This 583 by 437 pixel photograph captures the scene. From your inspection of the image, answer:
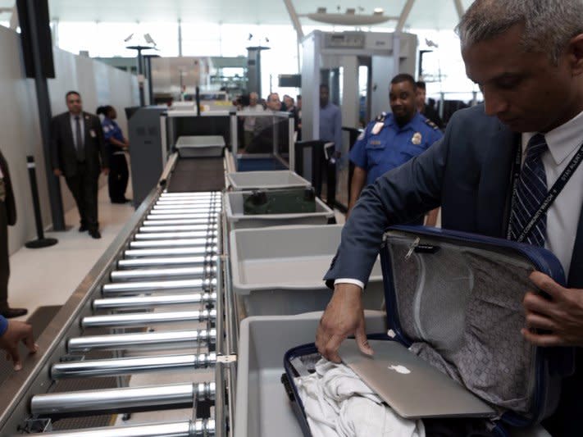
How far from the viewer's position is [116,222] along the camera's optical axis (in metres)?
6.72

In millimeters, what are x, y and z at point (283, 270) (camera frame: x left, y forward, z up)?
(31, 1755, -197)

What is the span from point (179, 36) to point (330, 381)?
63.0 feet

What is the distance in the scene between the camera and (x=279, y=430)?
0.94 m

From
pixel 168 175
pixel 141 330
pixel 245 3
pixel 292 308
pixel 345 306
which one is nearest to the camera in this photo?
pixel 345 306

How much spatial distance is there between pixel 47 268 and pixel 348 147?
4.07 meters

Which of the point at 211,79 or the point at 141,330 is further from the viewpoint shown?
the point at 211,79

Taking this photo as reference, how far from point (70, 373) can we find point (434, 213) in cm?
269

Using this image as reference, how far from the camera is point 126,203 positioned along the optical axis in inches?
315

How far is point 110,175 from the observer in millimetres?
7828

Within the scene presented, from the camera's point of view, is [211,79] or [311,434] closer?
[311,434]

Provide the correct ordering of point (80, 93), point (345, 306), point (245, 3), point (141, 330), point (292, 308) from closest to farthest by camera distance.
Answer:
point (345, 306)
point (292, 308)
point (141, 330)
point (80, 93)
point (245, 3)

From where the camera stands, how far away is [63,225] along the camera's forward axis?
245 inches

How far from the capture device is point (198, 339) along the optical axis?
1.28m

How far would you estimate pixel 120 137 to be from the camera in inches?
311

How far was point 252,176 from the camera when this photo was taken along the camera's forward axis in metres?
3.50

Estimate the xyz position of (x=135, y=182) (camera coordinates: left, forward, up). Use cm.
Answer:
(228, 686, 53)

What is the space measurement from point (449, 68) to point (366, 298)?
15.2m

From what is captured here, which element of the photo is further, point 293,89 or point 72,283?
point 293,89

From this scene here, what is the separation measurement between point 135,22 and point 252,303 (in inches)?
767

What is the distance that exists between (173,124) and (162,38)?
14.2 meters

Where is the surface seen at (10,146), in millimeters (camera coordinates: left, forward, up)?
(3151, 5242, 808)

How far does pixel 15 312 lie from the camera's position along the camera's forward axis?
11.9 feet
